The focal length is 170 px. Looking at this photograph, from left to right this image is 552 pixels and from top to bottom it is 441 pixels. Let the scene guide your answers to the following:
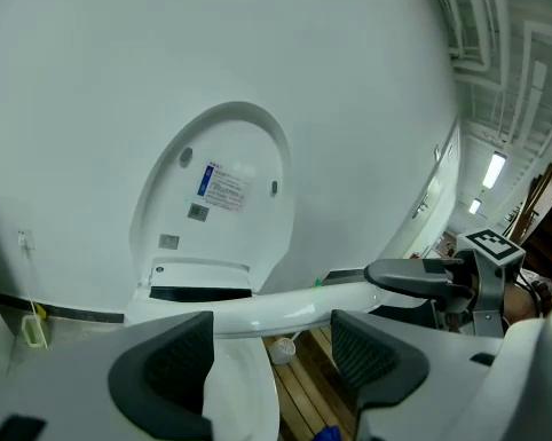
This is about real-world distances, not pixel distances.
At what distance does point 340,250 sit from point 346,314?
1.211 m

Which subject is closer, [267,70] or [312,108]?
[267,70]

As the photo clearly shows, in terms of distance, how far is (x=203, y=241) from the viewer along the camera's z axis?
480 mm

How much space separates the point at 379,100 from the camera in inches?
26.92

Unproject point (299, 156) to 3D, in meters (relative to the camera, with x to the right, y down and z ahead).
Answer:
(0.088, -0.243, 0.635)

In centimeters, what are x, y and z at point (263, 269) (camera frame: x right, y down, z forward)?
(-4.1, 16.9, 58.0)

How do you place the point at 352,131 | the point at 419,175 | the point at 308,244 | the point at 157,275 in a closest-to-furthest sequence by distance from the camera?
the point at 157,275 → the point at 352,131 → the point at 308,244 → the point at 419,175

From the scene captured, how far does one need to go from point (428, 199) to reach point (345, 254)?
1540 mm

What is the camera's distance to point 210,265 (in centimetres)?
51.4

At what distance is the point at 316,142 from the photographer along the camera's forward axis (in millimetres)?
640

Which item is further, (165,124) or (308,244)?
(308,244)

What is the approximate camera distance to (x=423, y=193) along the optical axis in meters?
1.596

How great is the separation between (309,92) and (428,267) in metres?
0.620

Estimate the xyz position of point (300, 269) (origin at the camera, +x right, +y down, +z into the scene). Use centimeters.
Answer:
(15.6, 31.2, 106.6)

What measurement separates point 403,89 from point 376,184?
596 millimetres

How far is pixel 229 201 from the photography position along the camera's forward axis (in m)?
0.487

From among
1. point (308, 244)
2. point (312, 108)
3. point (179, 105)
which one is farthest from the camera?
point (308, 244)

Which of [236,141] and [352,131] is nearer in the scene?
[236,141]

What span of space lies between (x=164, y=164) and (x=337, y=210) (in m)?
0.832

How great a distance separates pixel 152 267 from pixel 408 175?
1705 millimetres

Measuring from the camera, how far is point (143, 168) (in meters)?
0.382

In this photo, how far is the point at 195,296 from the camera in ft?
1.425

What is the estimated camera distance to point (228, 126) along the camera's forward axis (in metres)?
0.422
